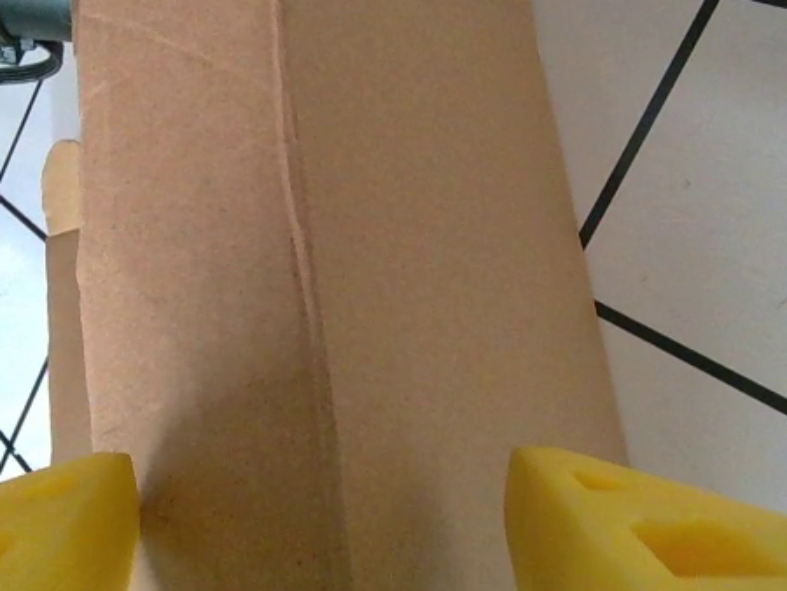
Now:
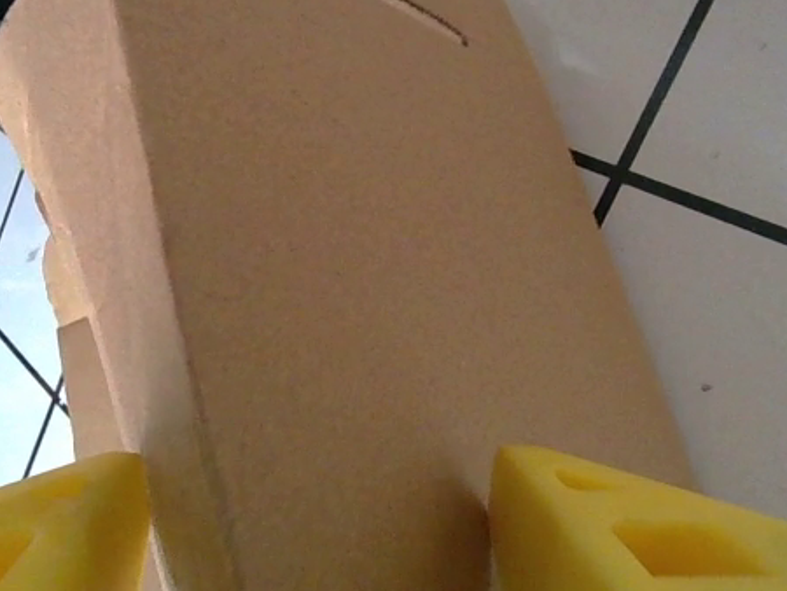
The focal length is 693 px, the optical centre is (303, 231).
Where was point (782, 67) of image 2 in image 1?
[707, 204]
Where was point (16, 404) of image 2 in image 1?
out of view
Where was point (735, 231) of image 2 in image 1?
[660, 352]
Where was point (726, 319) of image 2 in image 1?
[649, 432]
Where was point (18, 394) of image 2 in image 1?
out of view
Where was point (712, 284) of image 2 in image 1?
[638, 398]
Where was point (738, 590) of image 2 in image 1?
on the gripper
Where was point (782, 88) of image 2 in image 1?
[706, 224]
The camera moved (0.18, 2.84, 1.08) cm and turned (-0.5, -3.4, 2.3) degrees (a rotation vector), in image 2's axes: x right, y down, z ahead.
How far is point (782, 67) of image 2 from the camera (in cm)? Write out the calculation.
In image 1: (707, 204)
Lens distortion: small
Corrected for the turn = (707, 204) rotated by (0.5, 3.4, -2.3) degrees = (763, 179)
Shift in y = 179 - 67 = 112 px
Pixels from centre = 179 - 231 = -52 px
Depth = (focal length · move down - pixels from centre · move ahead) / shift = (693 · 2.84 - (-52) · 1.08) / 112 = (1968.12 - (-56.16)) / 112 = 2024.28 / 112 = 18.1 cm
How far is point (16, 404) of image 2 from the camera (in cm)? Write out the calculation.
In image 1: out of view, so can't triangulate
Depth by eye ≈ 36.9 cm
